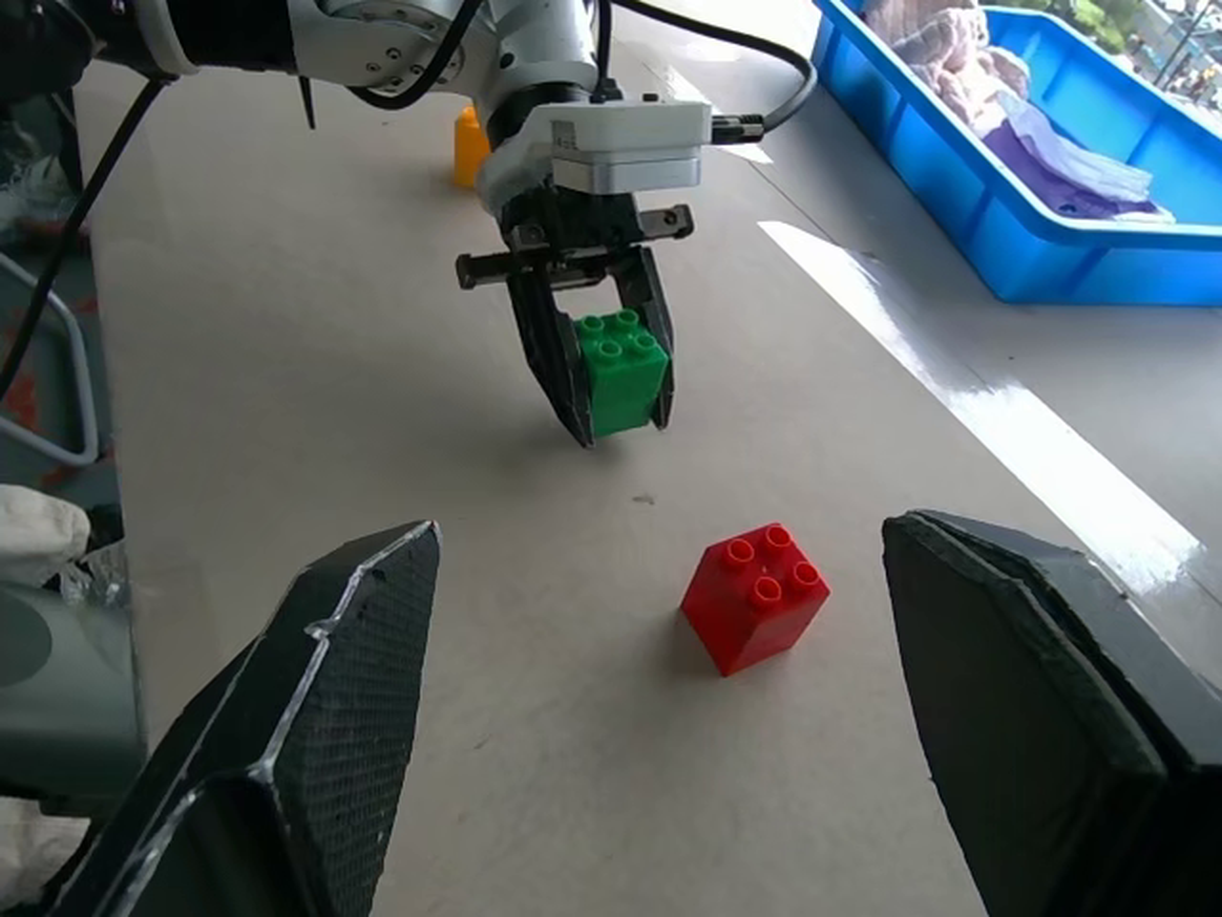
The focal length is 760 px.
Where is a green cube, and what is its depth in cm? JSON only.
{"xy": [625, 358], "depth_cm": 28.0}
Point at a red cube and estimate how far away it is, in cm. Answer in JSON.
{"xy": [753, 597], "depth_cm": 21.9}
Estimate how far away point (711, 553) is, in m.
0.233
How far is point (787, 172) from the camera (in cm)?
51.2
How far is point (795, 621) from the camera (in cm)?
23.3
